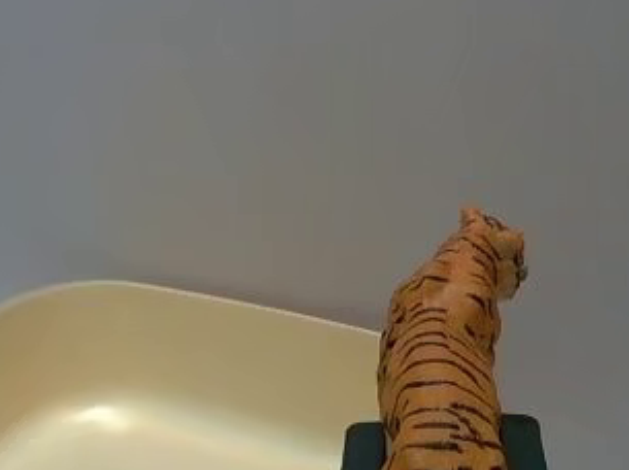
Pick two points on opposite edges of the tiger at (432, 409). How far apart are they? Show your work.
Physical size ≈ 2.5 cm
Opposite edges: (379, 406), (500, 414)
Apparent size = sqrt((500 - 379)^2 + (414 - 406)^2) = 121 px
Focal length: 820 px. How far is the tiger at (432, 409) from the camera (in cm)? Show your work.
Distance = focal length * physical size / apparent size = 820 * 2.5 / 121 = 16.9 cm
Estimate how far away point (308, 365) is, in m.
0.43
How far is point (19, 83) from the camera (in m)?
0.42
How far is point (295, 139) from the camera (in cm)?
38.7
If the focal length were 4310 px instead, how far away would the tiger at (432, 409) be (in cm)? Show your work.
Distance = focal length * physical size / apparent size = 4310 * 2.5 / 121 = 89.0 cm
